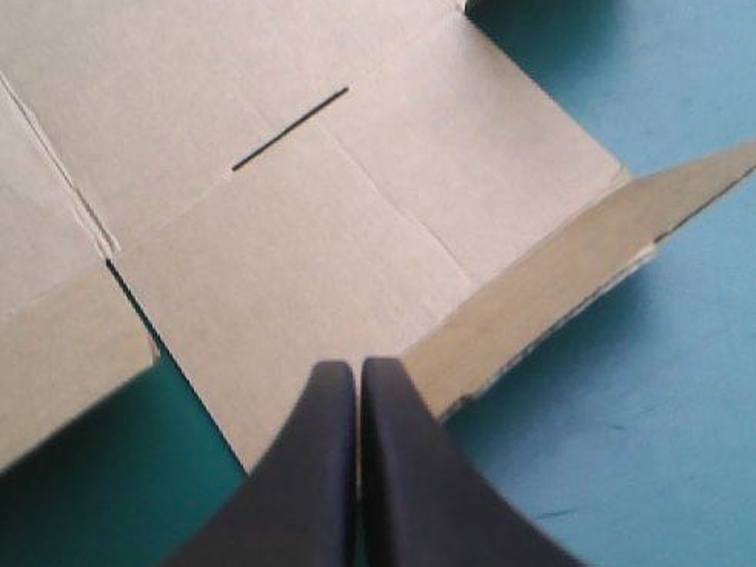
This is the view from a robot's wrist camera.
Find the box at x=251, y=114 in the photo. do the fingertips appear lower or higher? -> Lower
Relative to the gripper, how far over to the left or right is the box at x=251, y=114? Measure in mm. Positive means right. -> -41
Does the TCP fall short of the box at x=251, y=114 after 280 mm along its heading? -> No
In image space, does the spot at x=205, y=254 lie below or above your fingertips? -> Above
